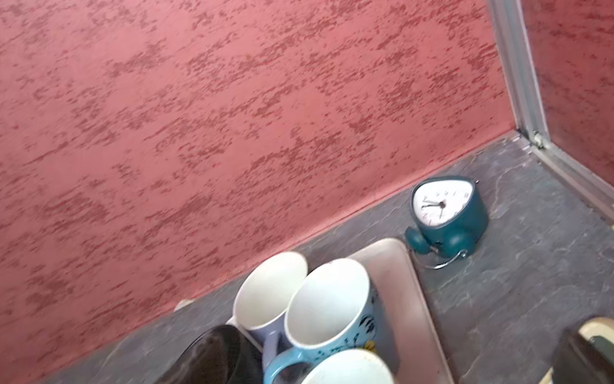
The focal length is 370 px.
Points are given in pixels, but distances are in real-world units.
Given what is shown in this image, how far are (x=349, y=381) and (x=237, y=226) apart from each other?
0.353 meters

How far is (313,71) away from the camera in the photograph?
0.506 meters

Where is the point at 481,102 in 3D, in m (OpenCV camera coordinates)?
(0.274, -0.131, 0.538)

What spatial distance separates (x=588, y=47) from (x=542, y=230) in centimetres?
19.7

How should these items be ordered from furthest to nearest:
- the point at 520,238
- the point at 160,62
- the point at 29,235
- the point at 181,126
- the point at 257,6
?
the point at 29,235, the point at 181,126, the point at 160,62, the point at 257,6, the point at 520,238

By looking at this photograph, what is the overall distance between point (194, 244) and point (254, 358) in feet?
0.967

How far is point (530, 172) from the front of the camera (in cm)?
45.0

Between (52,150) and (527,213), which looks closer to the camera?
(527,213)

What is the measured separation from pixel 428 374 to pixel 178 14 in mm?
460

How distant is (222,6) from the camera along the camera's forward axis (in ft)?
1.521

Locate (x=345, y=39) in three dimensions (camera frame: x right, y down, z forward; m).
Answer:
(0.052, -0.193, 0.484)

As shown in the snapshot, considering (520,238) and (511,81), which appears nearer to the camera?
(520,238)

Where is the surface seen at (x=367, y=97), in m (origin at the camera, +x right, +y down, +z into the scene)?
(0.089, -0.129, 0.527)

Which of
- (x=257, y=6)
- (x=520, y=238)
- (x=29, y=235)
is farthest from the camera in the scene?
(x=29, y=235)

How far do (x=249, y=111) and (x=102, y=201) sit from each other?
236 millimetres

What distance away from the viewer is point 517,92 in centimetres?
50.2

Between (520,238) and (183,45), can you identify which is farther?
(183,45)

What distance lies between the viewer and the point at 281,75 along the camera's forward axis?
50.8 centimetres

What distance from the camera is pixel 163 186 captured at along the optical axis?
0.584 m

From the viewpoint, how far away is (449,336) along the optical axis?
0.369 m

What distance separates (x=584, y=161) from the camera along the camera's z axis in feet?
1.515

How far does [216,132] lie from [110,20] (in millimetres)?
169

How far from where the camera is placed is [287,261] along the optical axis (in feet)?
1.462
